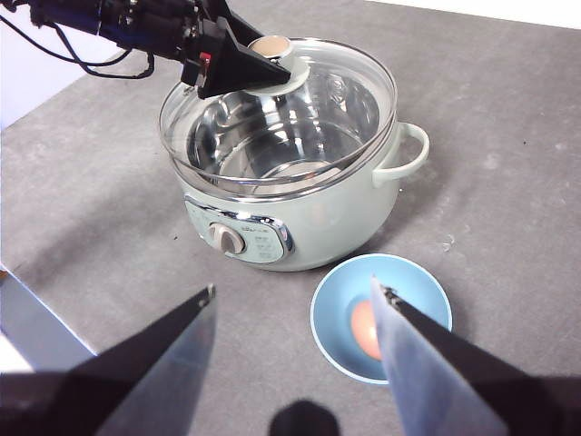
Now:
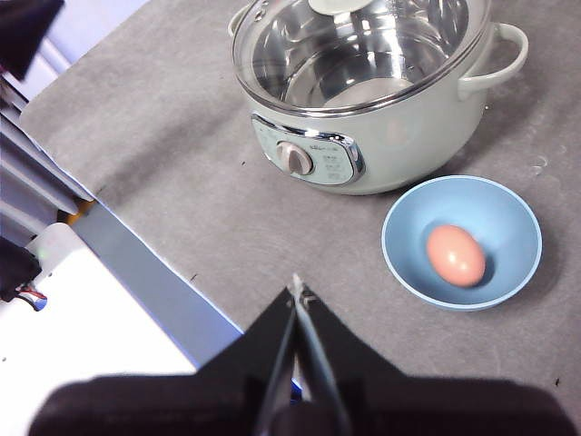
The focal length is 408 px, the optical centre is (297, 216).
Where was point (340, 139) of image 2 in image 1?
[270, 221]
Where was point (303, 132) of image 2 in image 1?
[235, 214]
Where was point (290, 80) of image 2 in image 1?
[222, 163]
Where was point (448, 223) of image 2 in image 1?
[371, 298]
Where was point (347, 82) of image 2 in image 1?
[276, 165]
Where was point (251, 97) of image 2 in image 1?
[184, 181]
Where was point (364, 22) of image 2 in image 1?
[291, 111]
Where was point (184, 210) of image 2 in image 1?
[110, 287]
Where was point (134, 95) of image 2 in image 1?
[63, 167]
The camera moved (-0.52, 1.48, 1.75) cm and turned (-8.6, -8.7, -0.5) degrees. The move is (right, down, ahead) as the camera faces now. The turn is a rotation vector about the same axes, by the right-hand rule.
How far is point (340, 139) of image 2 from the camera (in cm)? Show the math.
Same point in image 1: (270, 221)
Lens distortion: small
Without the rotation = (270, 221) rotated by (8.6, 8.7, 0.5) degrees = (332, 159)
Parallax in y = 159 − 139 = 20 px
Pixels from centre = 159 − 216 = -57 px
Depth = (focal length × move down − pixels from centre × move ahead) / parallax = (408 × 1.48 − (-57) × 1.75) / 20 = (603.84 − (-99.75)) / 20 = 703.59 / 20 = 35.2 cm
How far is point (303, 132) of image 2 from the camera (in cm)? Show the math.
Same point in image 1: (235, 214)
Lens distortion: small
Without the rotation = (235, 214) rotated by (8.6, 8.7, 0.5) degrees = (297, 152)
Parallax in y = 152 − 132 = 20 px
Pixels from centre = 152 − 216 = -64 px
Depth = (focal length × move down − pixels from centre × move ahead) / parallax = (408 × 1.48 − (-64) × 1.75) / 20 = (603.84 − (-112)) / 20 = 715.84 / 20 = 35.8 cm
